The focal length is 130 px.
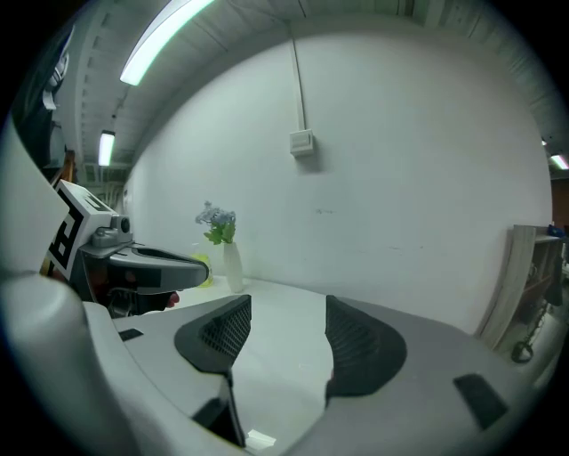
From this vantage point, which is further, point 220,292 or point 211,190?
point 211,190

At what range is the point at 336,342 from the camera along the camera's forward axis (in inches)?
3.53

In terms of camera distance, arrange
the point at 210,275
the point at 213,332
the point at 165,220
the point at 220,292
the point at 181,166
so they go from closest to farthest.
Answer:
the point at 213,332, the point at 220,292, the point at 210,275, the point at 181,166, the point at 165,220

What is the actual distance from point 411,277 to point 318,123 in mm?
707

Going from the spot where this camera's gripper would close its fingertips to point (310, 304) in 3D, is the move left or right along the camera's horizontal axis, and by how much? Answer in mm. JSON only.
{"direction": "right", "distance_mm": 83}

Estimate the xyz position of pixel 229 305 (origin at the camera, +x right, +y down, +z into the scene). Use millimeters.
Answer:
(-45, 56, 88)

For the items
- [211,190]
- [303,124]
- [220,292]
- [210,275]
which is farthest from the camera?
[211,190]

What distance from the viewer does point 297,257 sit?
0.557 meters

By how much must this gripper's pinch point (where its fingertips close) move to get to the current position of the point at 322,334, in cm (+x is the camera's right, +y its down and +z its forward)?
(9.6, 23.0, 20.2)

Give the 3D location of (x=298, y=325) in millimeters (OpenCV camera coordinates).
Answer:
(26, 280, 350)

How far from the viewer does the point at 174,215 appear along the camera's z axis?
892 mm

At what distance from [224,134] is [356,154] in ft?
2.281

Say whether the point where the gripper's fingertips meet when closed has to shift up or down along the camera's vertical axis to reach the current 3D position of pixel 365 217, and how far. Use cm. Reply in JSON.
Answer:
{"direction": "up", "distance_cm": 9.9}

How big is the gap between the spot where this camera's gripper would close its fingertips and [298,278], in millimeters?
486

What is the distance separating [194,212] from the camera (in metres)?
0.779

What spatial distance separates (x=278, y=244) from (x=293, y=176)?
291mm

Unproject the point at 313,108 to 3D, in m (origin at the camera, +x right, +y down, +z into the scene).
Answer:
(0.101, -0.516, 0.448)

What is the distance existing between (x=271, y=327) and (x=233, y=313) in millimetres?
347

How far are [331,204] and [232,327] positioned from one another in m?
0.478

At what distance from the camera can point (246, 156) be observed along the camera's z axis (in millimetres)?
585

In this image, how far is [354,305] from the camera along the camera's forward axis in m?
0.089

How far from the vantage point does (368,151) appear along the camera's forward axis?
407 millimetres

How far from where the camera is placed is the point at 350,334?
0.243ft

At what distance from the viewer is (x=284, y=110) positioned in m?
0.489

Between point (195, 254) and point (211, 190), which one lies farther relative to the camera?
point (211, 190)

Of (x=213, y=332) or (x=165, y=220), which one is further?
(x=165, y=220)

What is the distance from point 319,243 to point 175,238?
3.748 feet
